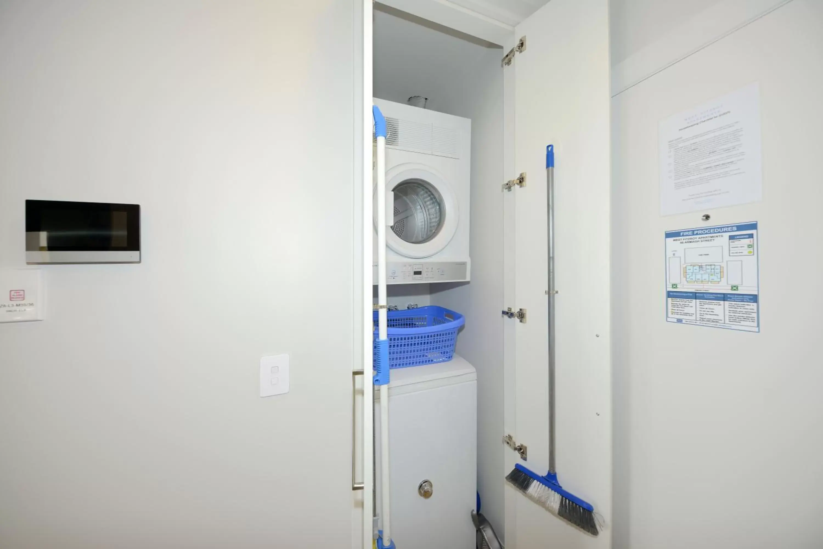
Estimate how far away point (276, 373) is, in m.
1.004
